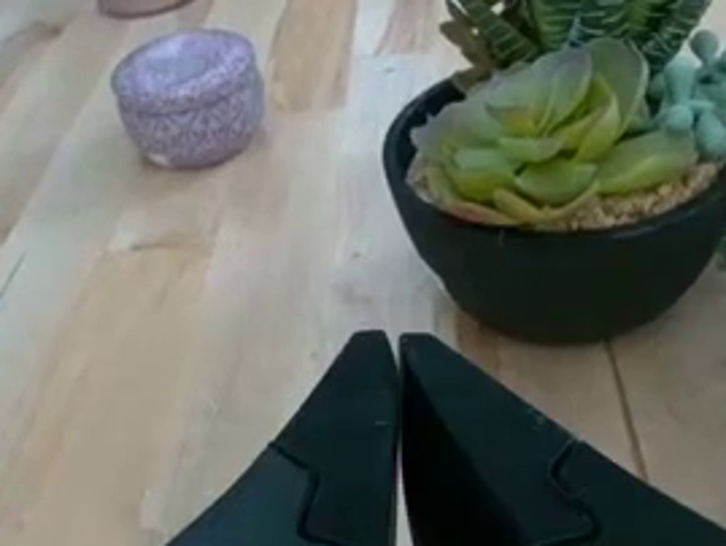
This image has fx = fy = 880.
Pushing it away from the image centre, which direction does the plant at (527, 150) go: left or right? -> right
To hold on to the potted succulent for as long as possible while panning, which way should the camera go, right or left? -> right
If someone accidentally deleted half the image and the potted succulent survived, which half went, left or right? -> left
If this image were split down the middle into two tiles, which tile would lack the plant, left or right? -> left
